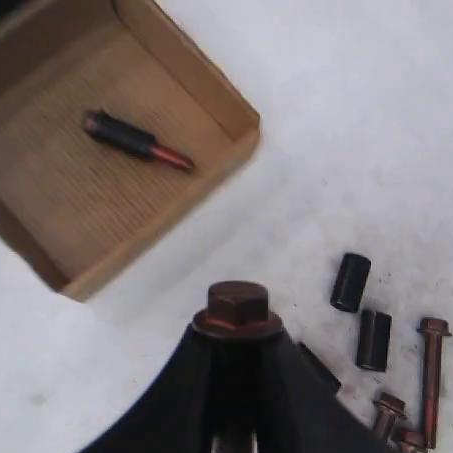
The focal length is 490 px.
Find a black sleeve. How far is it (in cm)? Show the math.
Position in the image: (350, 282)
Edges: (342, 310), (358, 254)
Apparent size = sqrt((358 - 342)^2 + (310 - 254)^2) = 58 px
Physical size ≈ 3.6 cm
Distance = focal length * physical size / apparent size = 490 * 3.6 / 58 = 30.4 cm
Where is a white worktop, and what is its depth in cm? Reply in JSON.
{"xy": [424, 119], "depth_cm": 35.1}
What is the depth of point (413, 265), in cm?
32.2
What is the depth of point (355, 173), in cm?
33.8
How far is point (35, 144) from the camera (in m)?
0.334
